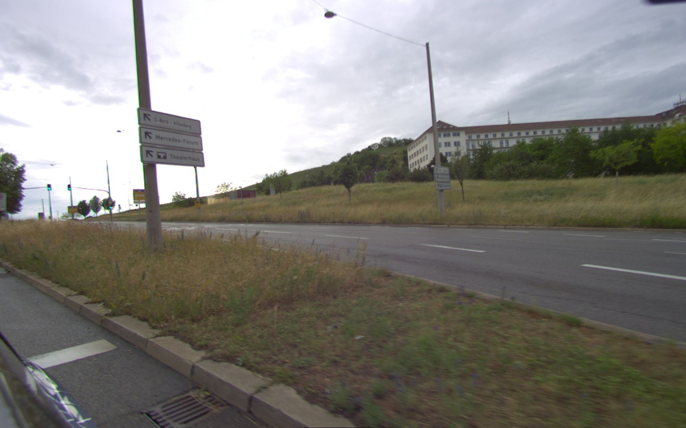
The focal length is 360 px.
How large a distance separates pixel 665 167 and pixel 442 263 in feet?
218

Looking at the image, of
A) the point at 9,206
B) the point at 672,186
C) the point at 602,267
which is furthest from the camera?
the point at 9,206

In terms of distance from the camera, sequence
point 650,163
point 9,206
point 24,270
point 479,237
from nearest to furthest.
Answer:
1. point 24,270
2. point 479,237
3. point 9,206
4. point 650,163

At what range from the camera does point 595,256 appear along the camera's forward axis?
27.2ft

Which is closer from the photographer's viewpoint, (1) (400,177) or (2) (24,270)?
(2) (24,270)

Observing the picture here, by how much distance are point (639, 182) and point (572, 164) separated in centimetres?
3131

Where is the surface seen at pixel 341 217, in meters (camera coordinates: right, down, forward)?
(0.27, 0.33, 27.72)

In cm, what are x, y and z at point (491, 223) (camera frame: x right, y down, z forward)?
(851, 58, 1971)

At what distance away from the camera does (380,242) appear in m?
13.0

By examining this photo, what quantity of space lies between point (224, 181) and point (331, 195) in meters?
18.0

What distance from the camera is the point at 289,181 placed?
1942 inches

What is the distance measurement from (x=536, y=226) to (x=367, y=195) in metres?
31.6

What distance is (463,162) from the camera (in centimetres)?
3488

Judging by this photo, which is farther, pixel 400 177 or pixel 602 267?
pixel 400 177

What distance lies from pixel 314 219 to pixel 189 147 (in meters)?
18.5

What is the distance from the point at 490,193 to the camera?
38.2 meters

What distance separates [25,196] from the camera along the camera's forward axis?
37537 mm

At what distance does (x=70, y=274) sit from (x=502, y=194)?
35390 millimetres

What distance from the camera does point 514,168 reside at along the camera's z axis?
53.0 metres

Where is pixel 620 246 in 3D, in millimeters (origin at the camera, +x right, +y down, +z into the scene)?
(7848, 911, 9910)

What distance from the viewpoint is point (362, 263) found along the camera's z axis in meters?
7.08

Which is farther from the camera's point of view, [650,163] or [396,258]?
[650,163]

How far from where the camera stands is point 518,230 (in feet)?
54.3
